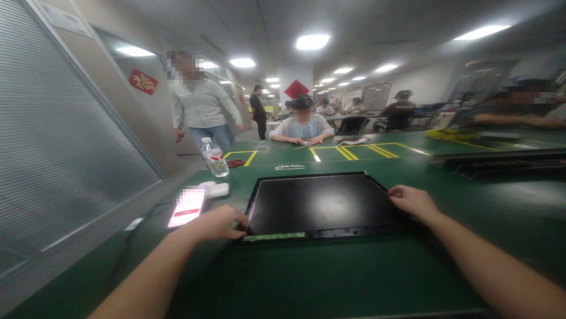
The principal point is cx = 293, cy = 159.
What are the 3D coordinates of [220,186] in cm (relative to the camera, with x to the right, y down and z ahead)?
(-26.5, 13.1, 50.3)

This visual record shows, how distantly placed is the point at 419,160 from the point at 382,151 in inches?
7.00

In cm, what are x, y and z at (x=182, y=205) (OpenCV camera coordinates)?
(-32.9, 18.2, 41.3)

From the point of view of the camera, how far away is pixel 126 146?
1483mm

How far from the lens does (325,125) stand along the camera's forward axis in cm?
129.2

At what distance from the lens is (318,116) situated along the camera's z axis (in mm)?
1255

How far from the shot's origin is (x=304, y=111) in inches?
43.87

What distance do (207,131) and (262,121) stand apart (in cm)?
166.3

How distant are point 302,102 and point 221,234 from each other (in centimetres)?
117.1

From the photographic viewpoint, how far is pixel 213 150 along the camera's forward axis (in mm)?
561

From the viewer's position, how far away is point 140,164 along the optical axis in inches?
62.47

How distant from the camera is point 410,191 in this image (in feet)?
1.159

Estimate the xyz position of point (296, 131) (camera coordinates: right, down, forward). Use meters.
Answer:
(0.030, -0.334, 1.266)

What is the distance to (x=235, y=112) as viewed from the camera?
1.432 metres

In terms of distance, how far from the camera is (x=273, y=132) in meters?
1.281
